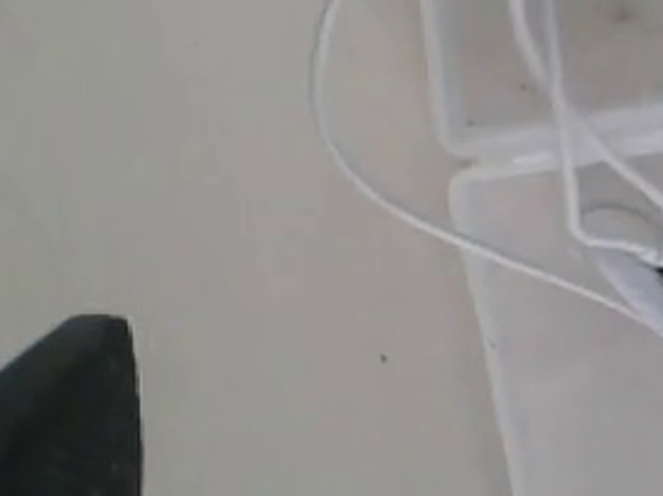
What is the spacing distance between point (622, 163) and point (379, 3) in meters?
0.04

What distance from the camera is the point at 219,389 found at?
0.20m

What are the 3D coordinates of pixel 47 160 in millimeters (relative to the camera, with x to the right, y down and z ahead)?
(-44, -14, 198)

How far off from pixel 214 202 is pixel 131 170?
0.56 inches

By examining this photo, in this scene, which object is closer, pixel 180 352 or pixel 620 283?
pixel 620 283

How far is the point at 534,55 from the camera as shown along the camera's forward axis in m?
0.17

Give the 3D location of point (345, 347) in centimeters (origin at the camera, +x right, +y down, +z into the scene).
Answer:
(0.2, 1.5, 19.2)

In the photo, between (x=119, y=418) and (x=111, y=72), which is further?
(x=111, y=72)

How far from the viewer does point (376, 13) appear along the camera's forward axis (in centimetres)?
18.0

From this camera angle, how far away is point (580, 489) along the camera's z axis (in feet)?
0.61

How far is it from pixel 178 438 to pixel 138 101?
53 mm

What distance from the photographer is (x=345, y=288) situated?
19.0 cm

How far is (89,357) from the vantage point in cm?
11.0

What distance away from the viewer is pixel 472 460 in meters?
0.19

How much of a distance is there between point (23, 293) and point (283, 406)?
4.6cm

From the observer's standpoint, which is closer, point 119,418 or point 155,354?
point 119,418

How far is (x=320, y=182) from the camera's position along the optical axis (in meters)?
0.19

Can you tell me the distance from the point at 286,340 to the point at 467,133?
43 mm

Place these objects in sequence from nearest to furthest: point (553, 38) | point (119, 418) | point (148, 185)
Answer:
1. point (119, 418)
2. point (553, 38)
3. point (148, 185)

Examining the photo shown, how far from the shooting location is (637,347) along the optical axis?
7.10 inches

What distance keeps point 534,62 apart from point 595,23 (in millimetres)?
11

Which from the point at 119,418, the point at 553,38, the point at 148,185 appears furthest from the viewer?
the point at 148,185

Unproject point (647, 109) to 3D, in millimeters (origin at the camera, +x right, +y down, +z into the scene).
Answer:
(46, -20, 172)
